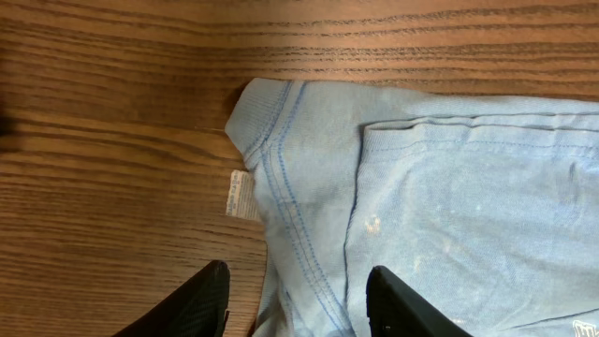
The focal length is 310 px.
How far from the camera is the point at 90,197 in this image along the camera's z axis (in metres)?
0.157

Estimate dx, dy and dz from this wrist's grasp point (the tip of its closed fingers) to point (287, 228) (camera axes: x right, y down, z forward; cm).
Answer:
(-0.6, -0.1, 7.4)

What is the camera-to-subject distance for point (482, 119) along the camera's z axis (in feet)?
0.546

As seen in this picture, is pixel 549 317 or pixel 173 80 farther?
pixel 549 317

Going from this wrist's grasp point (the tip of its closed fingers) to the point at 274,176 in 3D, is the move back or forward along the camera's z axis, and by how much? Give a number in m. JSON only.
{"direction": "forward", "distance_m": 0.068}

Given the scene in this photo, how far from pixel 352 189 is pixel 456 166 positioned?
0.061m

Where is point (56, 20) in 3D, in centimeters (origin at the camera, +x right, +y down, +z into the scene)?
(-11.0, -6.7, 13.5)

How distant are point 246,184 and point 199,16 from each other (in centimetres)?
8.5

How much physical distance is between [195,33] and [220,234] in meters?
0.104

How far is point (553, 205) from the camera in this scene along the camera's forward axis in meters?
0.186

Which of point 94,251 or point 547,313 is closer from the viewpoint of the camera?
point 94,251

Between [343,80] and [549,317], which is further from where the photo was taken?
[549,317]

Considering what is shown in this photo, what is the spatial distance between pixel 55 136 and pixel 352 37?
15.4 centimetres

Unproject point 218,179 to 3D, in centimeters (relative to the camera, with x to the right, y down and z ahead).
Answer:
(-4.4, 0.5, 16.1)

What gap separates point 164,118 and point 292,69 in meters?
0.068

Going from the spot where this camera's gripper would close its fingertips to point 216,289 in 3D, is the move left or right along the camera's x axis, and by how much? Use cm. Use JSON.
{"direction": "left", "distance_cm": 2.2}

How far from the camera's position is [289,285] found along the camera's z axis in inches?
6.96

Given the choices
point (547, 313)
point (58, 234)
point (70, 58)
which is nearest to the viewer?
point (70, 58)

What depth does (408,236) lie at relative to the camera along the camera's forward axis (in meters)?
0.182

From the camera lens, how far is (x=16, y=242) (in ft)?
0.524

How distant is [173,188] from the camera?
16.0 centimetres

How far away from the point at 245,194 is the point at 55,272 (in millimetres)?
114

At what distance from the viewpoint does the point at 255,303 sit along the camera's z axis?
18.4cm

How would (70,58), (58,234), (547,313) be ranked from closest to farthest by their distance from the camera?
(70,58), (58,234), (547,313)

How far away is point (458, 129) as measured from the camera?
16.7 cm

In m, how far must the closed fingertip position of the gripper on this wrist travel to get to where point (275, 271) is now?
0.088

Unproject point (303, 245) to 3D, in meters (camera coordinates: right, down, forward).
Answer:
(0.002, 0.043, 0.173)
